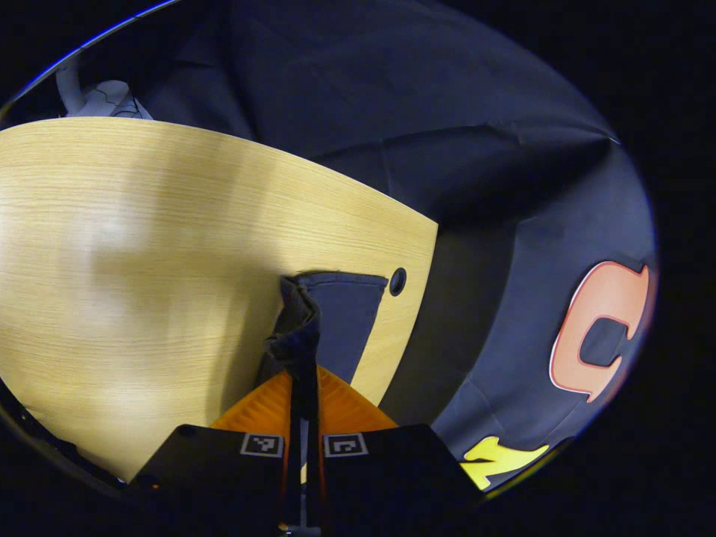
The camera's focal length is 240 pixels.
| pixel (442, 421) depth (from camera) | 0.41 metres |
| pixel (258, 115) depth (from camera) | 0.49 metres |
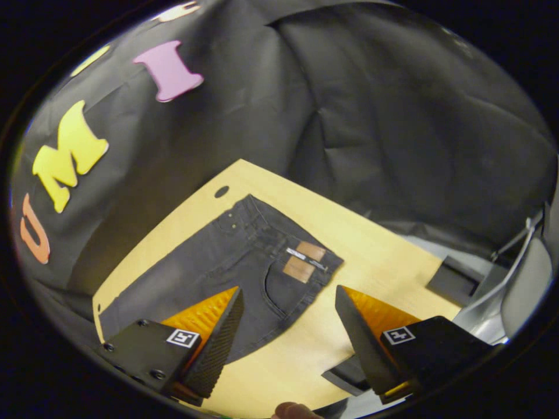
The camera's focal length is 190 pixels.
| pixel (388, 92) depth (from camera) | 0.46 metres |
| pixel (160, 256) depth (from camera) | 0.43 metres |
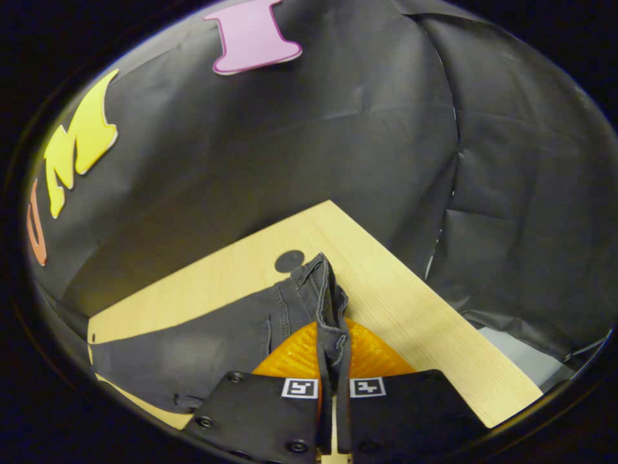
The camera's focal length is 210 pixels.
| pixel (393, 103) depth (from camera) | 0.35 metres |
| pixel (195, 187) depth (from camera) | 0.34 metres |
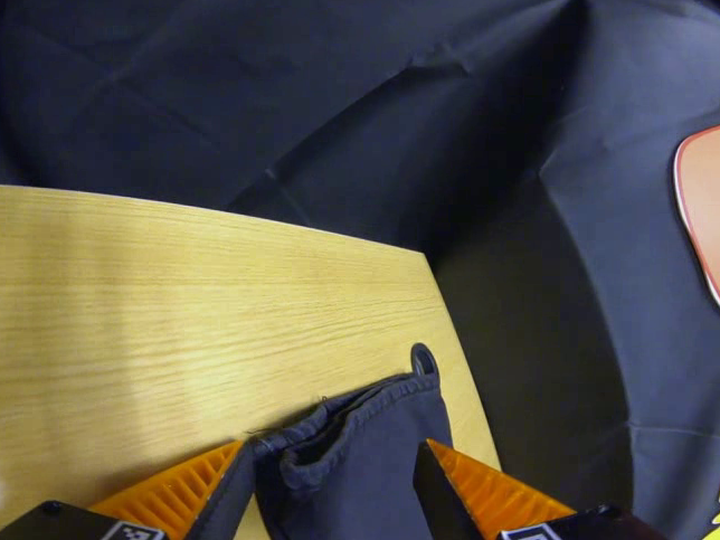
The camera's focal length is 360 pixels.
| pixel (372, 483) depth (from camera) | 0.18 metres |
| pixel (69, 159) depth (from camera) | 0.38 metres |
